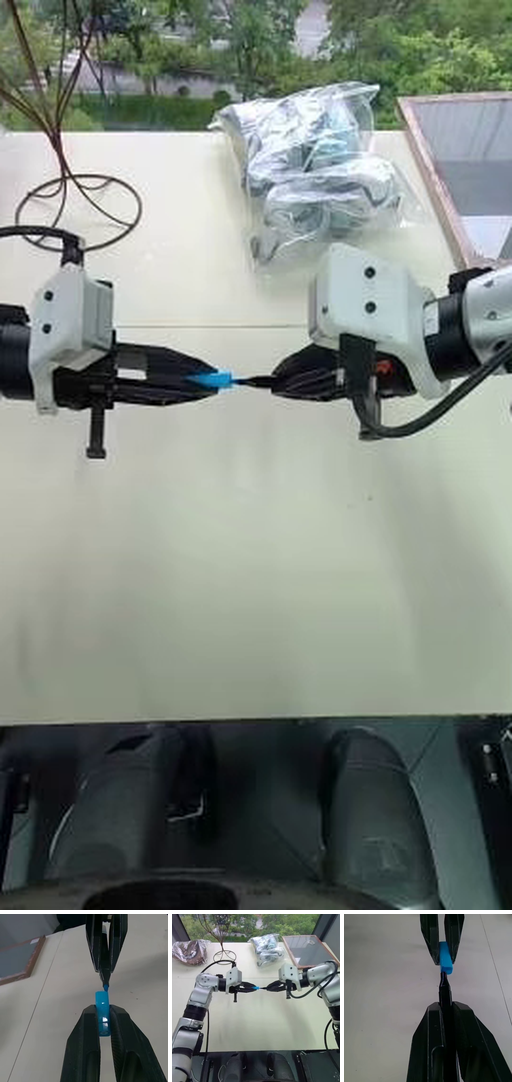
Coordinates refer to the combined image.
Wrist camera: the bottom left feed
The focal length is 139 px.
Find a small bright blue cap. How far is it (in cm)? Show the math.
Location: (103, 1008)
Endpoints: (101, 991), (105, 1036)
Apparent span = √((105 − 101)² + (1036 − 991)²) = 45 px
True span ≈ 3.2 cm
Depth = focal length × true span / apparent span = 139 × 3.2 / 45 = 9.9 cm
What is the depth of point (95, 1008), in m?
0.093
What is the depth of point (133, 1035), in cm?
6.7
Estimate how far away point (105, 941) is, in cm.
13.1
